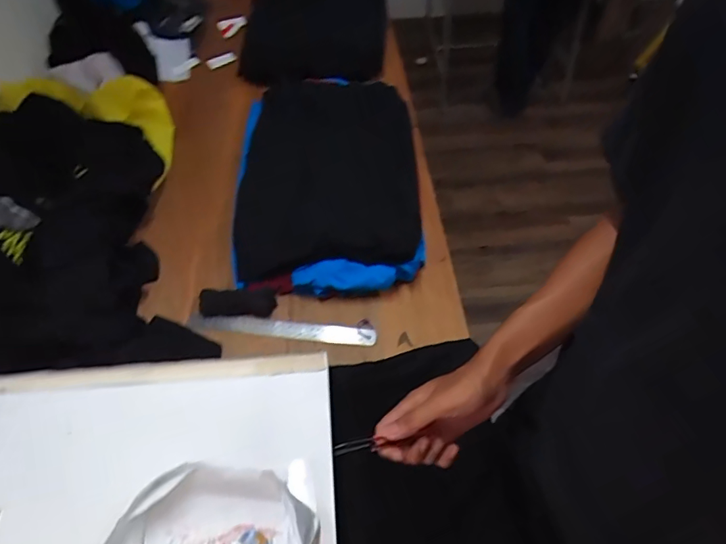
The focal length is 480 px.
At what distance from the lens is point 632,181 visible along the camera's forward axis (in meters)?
0.45

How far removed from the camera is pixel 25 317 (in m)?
0.72

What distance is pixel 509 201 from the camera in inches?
81.26

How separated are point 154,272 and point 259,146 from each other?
43.2 cm

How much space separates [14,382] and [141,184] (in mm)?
565

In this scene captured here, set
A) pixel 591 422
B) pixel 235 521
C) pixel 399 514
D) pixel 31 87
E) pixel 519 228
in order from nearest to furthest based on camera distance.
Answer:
pixel 591 422 → pixel 235 521 → pixel 399 514 → pixel 31 87 → pixel 519 228

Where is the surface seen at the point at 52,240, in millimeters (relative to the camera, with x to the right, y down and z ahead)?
(-544, -56, 837)

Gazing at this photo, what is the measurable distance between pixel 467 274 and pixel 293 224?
749 millimetres

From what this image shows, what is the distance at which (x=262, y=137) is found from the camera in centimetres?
113.9

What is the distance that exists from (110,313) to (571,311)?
708mm

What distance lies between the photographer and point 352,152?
4.304 feet

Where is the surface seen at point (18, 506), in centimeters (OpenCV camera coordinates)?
(-37.0, 25.2, 51.4)

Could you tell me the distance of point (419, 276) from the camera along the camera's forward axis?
2.869 ft

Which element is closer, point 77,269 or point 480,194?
point 77,269

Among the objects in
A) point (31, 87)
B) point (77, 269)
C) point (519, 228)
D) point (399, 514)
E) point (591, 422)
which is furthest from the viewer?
point (519, 228)

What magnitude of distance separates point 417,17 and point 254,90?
1.76m

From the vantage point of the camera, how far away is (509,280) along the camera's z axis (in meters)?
1.80

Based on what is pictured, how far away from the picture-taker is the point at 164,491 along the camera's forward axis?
0.48 meters

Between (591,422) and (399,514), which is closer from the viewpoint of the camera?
(591,422)

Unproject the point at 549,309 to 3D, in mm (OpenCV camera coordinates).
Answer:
(192, 39, 493)

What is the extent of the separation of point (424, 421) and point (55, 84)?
105.9 centimetres

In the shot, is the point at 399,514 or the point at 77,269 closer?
the point at 399,514

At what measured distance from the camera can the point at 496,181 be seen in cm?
212.0
